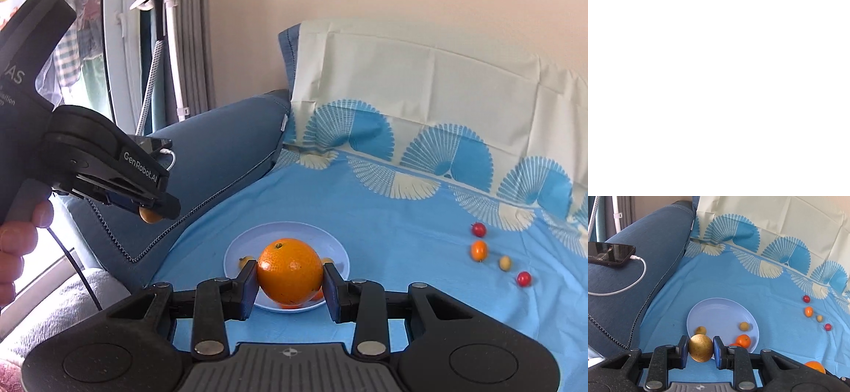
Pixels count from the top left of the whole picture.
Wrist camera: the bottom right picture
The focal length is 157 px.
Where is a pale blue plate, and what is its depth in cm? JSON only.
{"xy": [718, 312], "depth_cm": 44.6}
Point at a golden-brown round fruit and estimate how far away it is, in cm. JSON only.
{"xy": [700, 347], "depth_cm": 12.5}
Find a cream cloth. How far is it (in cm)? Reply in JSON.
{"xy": [769, 203], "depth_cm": 53.5}
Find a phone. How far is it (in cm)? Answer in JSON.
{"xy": [605, 254], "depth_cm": 29.2}
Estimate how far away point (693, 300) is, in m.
0.47
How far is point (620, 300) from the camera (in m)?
0.28
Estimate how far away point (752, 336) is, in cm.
40.3
